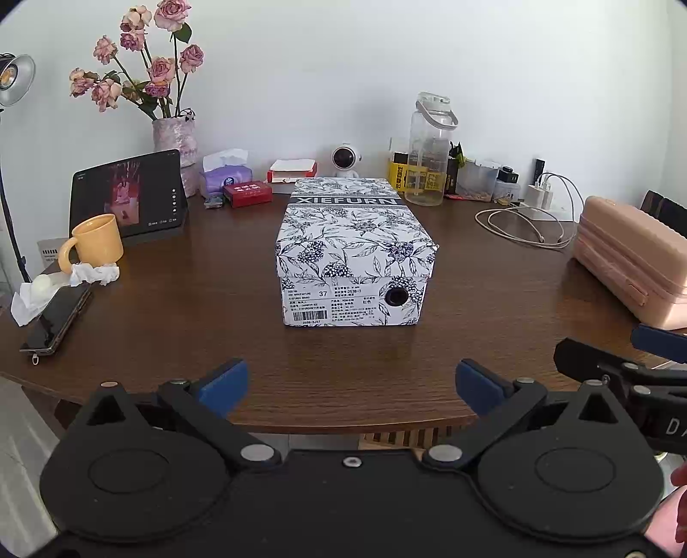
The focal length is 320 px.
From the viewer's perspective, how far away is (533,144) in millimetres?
858

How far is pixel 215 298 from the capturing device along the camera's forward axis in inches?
15.39

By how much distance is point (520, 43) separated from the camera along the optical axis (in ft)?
2.229

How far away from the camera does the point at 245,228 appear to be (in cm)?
59.5

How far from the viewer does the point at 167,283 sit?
0.415 m

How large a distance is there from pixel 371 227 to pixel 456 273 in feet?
0.670

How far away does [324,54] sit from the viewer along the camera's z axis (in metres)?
0.713

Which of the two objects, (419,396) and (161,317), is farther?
(161,317)

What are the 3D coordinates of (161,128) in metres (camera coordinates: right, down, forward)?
(-0.488, -0.396, 0.650)

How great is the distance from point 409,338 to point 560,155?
0.984 m

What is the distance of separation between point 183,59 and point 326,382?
75.6 centimetres

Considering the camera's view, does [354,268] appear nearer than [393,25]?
Yes

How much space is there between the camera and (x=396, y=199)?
43.6 cm

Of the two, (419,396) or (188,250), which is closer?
(419,396)

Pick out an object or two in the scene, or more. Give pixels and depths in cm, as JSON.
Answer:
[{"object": "closed flowered box", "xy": [354, 251], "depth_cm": 30.3}, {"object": "table", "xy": [494, 309], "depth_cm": 39.7}]

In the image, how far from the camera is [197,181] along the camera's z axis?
2.609 ft

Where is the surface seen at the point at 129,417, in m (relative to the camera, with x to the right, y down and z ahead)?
(-0.057, 0.035, 0.062)

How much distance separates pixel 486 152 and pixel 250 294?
0.844 metres
